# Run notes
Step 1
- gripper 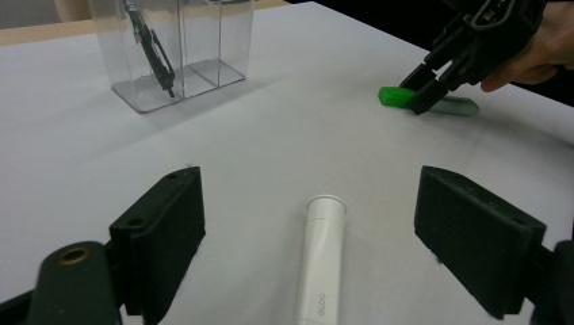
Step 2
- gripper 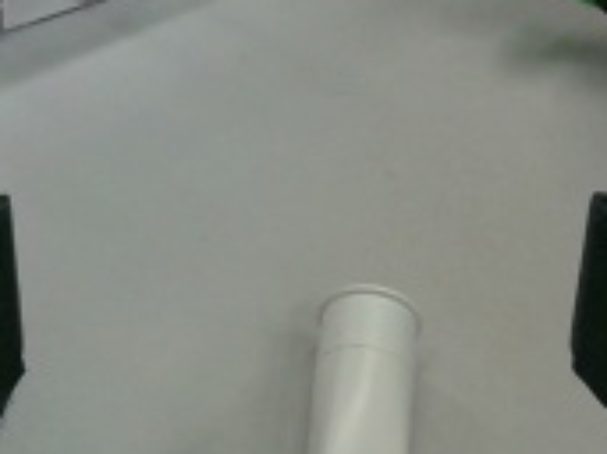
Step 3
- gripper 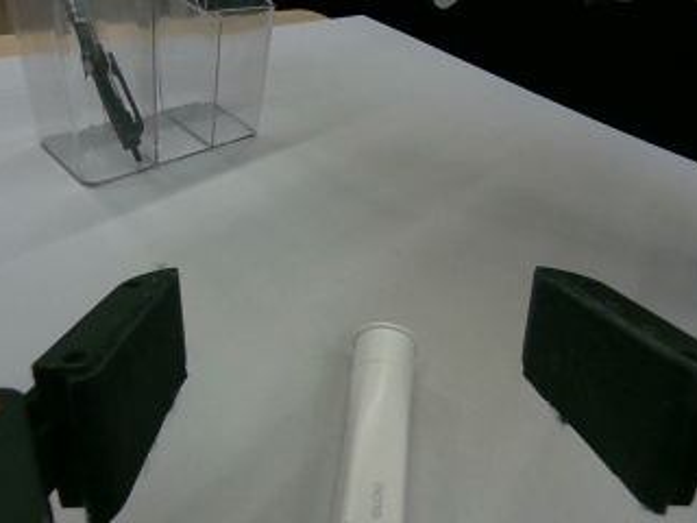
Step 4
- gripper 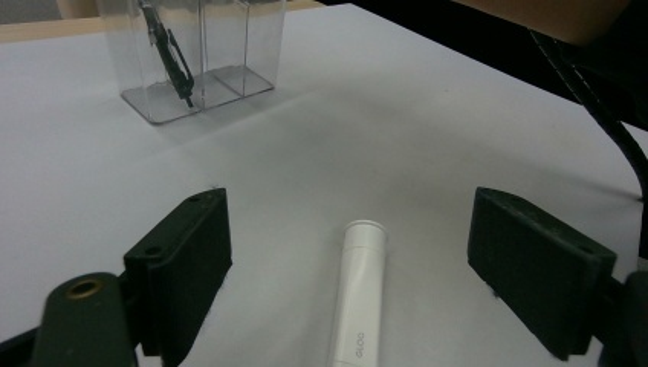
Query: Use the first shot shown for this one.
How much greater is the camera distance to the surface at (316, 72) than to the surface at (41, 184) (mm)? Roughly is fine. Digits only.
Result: 188
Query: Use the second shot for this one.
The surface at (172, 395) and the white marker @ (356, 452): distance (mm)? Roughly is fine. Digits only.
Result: 49
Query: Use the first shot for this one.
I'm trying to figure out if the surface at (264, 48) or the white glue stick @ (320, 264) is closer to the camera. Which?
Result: white glue stick @ (320, 264)
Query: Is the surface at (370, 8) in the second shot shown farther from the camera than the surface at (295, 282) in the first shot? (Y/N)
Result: Y.
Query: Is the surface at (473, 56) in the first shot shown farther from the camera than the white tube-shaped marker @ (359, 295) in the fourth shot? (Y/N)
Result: Y.
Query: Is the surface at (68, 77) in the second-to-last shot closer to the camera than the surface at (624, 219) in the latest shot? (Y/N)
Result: Y.
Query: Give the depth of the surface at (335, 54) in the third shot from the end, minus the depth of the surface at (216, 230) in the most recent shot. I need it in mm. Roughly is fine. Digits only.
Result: 230
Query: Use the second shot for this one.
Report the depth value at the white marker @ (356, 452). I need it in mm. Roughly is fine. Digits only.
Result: 164
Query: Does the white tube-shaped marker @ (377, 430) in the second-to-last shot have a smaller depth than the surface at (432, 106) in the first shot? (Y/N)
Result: Y.
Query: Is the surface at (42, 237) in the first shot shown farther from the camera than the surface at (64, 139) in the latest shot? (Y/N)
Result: N.
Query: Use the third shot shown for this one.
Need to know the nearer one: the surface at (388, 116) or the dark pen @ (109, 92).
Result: dark pen @ (109, 92)
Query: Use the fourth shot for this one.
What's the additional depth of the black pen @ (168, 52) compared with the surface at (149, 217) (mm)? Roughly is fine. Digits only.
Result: 33
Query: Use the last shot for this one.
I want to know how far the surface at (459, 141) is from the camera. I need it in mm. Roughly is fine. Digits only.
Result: 323
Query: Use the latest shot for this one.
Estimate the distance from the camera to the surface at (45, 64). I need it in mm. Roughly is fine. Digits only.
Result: 281
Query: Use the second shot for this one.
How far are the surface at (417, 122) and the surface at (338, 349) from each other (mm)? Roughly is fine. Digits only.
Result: 136
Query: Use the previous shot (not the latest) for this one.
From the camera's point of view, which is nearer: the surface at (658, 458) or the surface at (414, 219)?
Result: surface at (658, 458)
